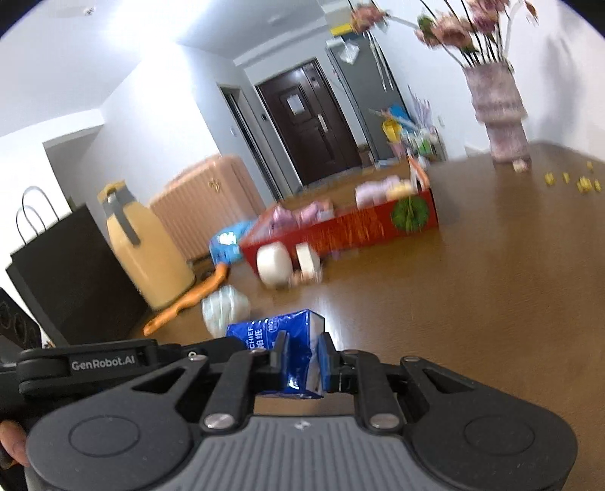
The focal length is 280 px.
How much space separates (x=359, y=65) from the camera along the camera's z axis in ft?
7.79

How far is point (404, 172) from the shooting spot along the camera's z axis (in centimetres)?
54.9

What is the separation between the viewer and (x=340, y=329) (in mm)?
300

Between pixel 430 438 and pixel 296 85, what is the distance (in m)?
5.14

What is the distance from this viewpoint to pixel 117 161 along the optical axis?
2893mm

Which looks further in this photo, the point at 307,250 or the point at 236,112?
the point at 236,112

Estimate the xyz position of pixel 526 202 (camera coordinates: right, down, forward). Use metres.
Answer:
(0.353, -0.111, 0.330)

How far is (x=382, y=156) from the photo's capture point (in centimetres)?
290.7

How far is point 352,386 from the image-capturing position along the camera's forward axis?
0.09 m

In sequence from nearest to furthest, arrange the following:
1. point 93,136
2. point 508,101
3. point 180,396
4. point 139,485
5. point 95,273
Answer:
point 139,485 < point 180,396 < point 508,101 < point 95,273 < point 93,136

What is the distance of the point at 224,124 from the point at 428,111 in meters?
2.32

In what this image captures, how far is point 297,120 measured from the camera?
4379 millimetres

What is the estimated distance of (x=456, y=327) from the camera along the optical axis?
22.8cm

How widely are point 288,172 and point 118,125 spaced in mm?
2882

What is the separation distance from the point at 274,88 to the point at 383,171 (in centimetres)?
469.1

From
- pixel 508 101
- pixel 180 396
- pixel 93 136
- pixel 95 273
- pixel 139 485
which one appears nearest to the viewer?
pixel 139 485

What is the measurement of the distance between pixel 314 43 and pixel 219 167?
461.6 cm

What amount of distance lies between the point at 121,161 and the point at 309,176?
319.7 centimetres

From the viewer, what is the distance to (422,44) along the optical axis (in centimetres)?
113.5

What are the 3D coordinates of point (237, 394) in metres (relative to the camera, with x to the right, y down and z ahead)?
(-0.017, 0.032, 0.067)

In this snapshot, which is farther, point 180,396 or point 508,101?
point 508,101

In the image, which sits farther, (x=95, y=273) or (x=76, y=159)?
(x=76, y=159)

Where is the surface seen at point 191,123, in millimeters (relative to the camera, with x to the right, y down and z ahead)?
(-1219, -1609, 2555)
